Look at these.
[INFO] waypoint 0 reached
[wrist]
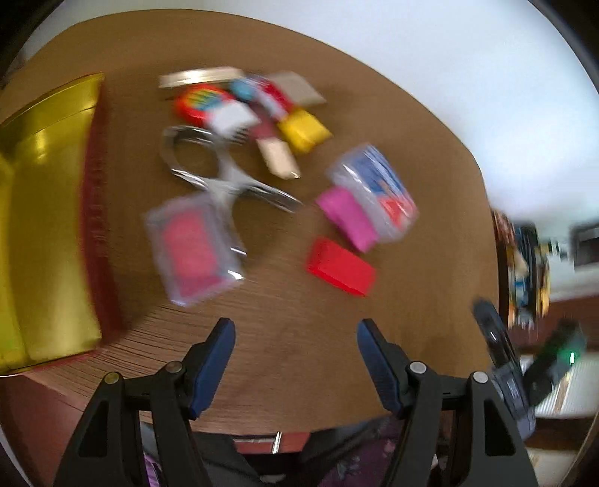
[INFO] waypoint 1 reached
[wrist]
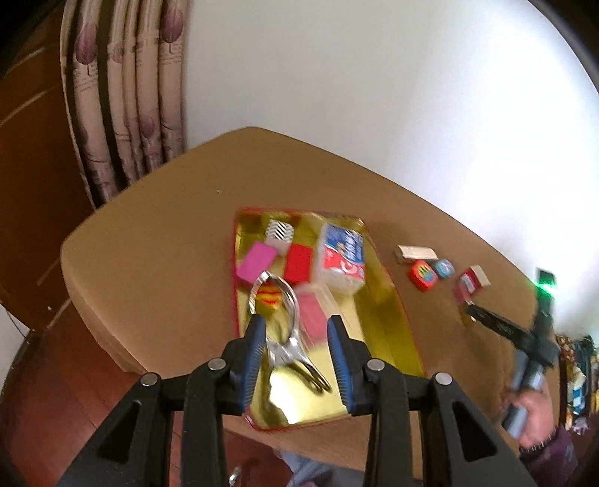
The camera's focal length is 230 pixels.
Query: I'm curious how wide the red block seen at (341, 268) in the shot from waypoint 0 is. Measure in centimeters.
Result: ~3.2 cm
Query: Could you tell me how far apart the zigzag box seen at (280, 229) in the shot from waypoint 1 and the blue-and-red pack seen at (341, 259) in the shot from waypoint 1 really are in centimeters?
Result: ~8.4 cm
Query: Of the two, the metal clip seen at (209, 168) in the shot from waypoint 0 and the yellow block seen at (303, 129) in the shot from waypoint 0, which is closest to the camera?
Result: the metal clip
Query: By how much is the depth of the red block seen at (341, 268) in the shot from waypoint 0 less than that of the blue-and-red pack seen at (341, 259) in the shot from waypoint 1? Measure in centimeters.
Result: 8.4 cm
